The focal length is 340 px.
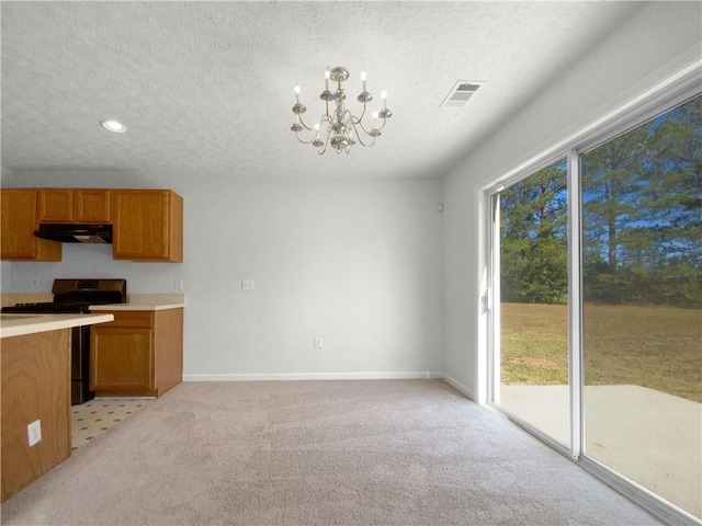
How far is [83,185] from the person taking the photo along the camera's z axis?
4.11 meters

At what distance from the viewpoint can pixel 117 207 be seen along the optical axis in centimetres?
374

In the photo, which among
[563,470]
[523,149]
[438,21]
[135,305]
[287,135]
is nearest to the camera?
[438,21]

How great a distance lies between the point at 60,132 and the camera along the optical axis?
9.87 ft

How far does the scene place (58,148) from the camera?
3373 millimetres

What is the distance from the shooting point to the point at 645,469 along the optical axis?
185 centimetres

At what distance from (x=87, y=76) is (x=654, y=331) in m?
3.62

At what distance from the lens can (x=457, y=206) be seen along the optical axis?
153 inches

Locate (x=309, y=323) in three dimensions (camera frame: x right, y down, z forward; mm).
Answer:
(-504, 745, 4215)

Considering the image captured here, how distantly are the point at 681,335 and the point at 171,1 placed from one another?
291 centimetres

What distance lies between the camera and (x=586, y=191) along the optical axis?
224 centimetres

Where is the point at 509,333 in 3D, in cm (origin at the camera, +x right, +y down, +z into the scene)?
(145, 65, 315)

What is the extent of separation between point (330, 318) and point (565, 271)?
261 centimetres

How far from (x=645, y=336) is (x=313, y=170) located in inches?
131

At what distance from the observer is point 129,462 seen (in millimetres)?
2221

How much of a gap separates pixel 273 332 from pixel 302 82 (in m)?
2.87

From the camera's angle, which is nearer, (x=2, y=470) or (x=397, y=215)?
(x=2, y=470)

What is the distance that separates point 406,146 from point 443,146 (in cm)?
36

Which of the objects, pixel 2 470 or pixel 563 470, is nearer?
pixel 2 470

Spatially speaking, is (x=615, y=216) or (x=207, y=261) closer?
(x=615, y=216)

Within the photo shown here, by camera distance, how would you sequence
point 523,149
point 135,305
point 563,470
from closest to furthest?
point 563,470 < point 523,149 < point 135,305

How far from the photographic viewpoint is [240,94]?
241cm

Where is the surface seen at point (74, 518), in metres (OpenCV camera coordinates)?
(-1.37, 1.26, 1.70)
